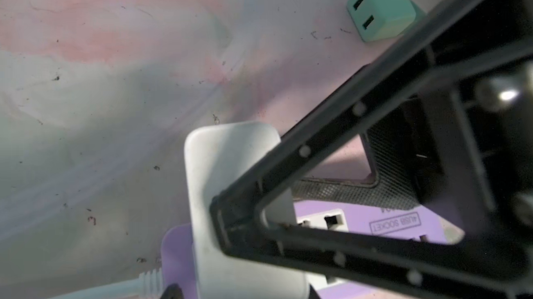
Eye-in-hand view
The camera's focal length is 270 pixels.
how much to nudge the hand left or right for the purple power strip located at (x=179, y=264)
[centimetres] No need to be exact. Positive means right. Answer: -3
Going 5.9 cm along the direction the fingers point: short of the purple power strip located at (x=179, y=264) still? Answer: no
